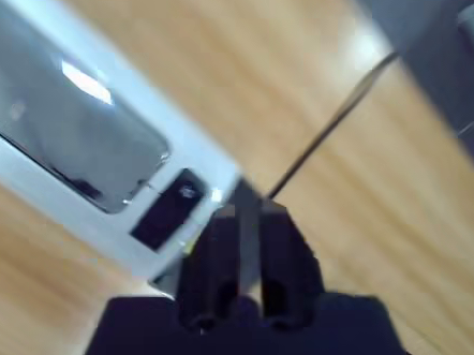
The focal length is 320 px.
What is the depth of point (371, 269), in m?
0.480
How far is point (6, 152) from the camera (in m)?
0.155
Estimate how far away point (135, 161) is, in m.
0.166
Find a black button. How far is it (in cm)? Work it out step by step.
Position in the image: (178, 201)
Edge pixels: (144, 244), (197, 178)
Span in the image = sqrt((197 - 144)^2 + (244 - 178)^2) = 85 px
Real span: about 4.6 cm
Distance = focal length * real span / span in the image = 320 * 4.6 / 85 = 17.3 cm
